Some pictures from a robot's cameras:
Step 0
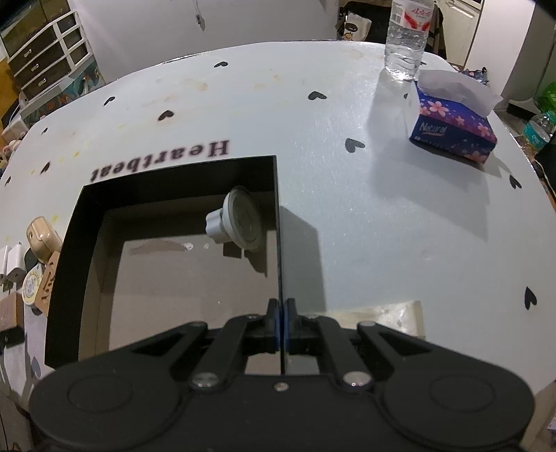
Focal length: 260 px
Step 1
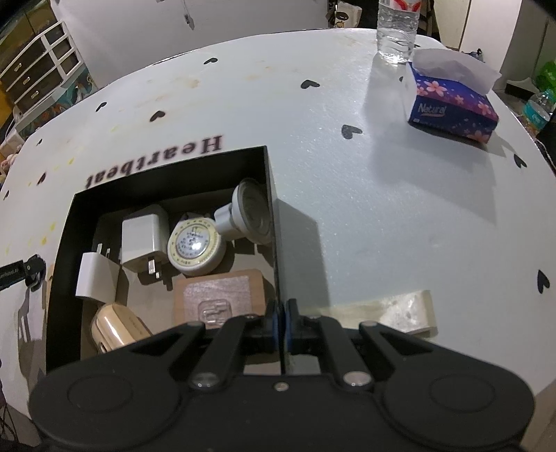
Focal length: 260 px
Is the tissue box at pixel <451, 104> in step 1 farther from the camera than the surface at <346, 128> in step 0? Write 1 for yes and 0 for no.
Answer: 0
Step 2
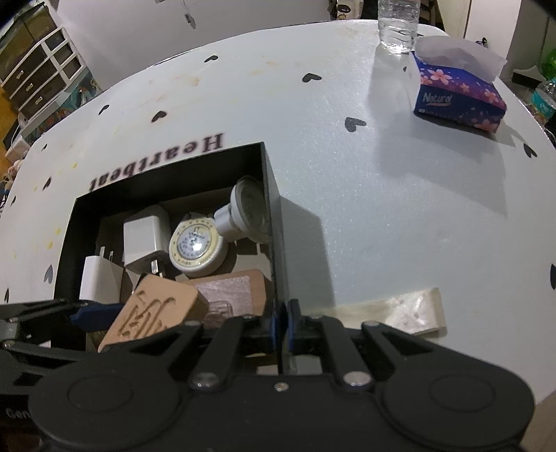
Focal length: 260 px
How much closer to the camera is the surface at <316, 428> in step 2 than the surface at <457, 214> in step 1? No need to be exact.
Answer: 7 inches
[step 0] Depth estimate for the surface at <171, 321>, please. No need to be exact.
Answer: 8 inches
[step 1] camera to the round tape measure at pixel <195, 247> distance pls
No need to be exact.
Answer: 8 inches
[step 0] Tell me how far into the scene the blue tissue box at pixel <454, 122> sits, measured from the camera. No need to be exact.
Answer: 9 inches
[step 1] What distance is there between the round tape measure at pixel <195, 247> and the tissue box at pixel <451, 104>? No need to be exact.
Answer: 12 inches
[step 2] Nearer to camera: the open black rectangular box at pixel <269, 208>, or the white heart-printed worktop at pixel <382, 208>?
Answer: the open black rectangular box
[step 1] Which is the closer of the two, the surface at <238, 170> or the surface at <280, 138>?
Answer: the surface at <238, 170>
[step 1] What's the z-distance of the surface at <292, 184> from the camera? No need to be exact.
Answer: 10 inches
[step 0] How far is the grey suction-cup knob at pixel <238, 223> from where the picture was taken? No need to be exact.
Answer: 8 inches
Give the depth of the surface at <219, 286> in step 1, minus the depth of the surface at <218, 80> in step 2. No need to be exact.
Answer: -6 inches
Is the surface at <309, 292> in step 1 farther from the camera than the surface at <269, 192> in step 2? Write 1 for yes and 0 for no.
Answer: 1
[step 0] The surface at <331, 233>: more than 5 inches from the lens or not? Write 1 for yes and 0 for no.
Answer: 1
